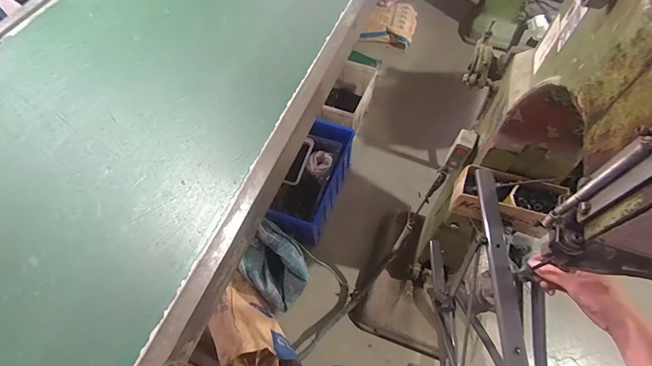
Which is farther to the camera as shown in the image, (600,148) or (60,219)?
(60,219)

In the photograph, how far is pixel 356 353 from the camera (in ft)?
4.253

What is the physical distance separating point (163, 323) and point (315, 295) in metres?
0.817

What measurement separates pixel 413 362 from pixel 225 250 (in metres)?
0.940

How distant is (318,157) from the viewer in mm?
1495

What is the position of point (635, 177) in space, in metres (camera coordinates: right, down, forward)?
(0.248, -0.005, 0.274)

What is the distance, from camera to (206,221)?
2.475 feet

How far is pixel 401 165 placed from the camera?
1.680 m

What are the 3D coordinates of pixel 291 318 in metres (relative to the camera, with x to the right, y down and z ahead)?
(-0.133, 0.524, 1.315)

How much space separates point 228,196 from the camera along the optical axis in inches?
30.78

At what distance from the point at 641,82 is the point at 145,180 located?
0.878 m

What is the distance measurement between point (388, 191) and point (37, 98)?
1.324 meters

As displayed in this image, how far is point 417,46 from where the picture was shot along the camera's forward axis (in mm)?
2100

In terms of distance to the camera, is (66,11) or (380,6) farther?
(380,6)

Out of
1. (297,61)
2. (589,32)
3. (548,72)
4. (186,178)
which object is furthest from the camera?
(297,61)

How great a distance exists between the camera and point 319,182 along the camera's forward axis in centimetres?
150.0

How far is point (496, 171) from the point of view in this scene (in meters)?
0.715

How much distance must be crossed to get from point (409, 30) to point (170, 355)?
6.930ft

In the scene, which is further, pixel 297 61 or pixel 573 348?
pixel 573 348

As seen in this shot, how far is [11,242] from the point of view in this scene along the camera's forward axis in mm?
742

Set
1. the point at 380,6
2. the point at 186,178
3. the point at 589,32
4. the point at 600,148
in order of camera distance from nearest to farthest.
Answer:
the point at 600,148 → the point at 589,32 → the point at 186,178 → the point at 380,6

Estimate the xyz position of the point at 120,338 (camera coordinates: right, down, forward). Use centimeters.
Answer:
(-38.6, 29.3, 64.2)

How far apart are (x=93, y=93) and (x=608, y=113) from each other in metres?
1.153
